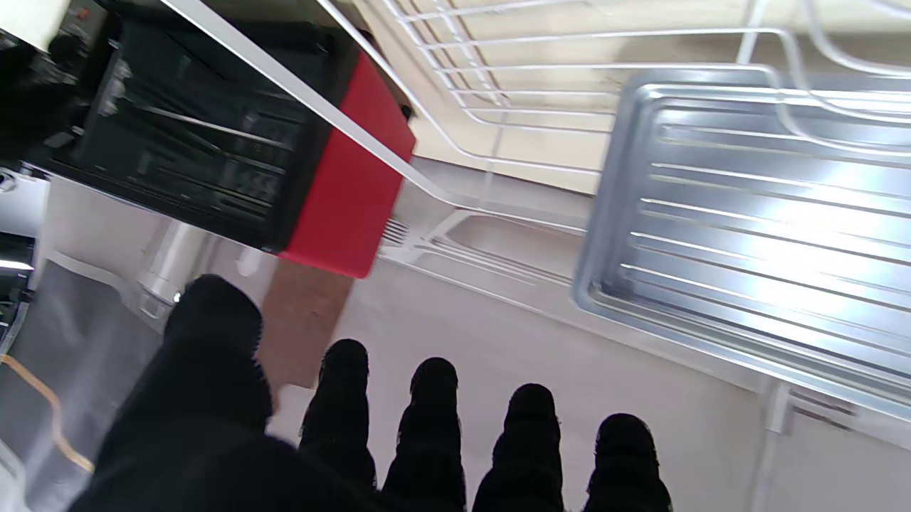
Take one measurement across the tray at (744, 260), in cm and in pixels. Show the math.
Real size: about 14.3 cm
Opposite edges: (731, 361), (816, 107)
Apparent size = sqrt((816 - 731)^2 + (361 - 107)^2) = 268 px
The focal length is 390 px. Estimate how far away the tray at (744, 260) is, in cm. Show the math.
Distance from the camera = focal length * real size / apparent size = 390 * 14.3 / 268 = 20.8 cm
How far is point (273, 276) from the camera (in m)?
0.61
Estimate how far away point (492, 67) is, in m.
0.29
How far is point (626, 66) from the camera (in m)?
0.24
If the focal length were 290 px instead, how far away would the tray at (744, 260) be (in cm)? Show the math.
Distance from the camera = focal length * real size / apparent size = 290 * 14.3 / 268 = 15.5 cm
